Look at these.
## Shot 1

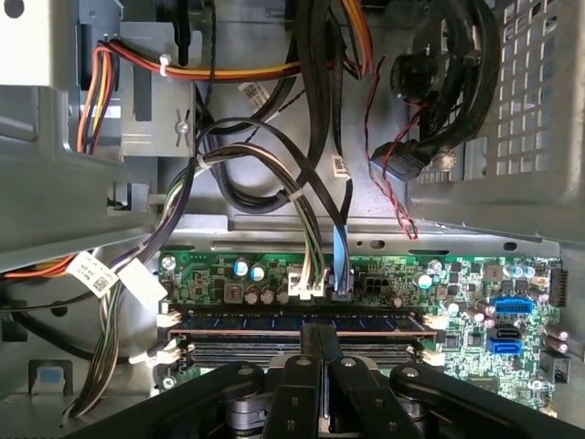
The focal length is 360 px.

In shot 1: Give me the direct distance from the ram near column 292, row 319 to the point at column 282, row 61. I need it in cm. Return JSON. {"answer_cm": 15.2}
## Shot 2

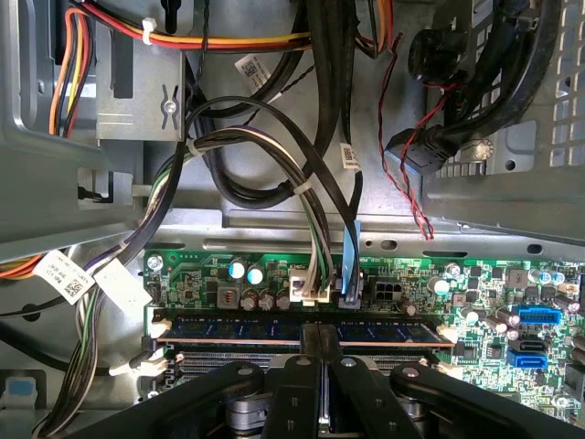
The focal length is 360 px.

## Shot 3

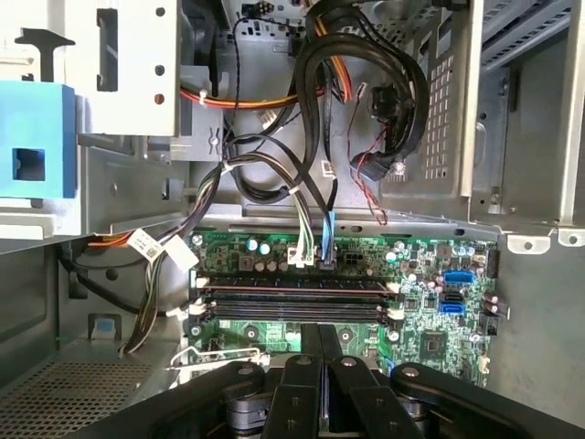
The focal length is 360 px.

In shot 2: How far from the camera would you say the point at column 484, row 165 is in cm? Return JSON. {"answer_cm": 13.9}
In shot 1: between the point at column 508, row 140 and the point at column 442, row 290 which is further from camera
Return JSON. {"answer": "point at column 442, row 290"}
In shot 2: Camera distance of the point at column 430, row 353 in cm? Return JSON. {"answer_cm": 18.4}
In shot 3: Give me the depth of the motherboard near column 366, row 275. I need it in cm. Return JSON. {"answer_cm": 28.5}
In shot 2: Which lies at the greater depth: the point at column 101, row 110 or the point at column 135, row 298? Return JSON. {"answer": "point at column 135, row 298"}
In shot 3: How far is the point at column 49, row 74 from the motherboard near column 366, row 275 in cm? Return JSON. {"answer_cm": 23.4}
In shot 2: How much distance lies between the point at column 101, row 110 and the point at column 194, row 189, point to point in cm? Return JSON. {"answer_cm": 6.7}
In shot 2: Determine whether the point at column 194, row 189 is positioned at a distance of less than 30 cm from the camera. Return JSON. {"answer": true}
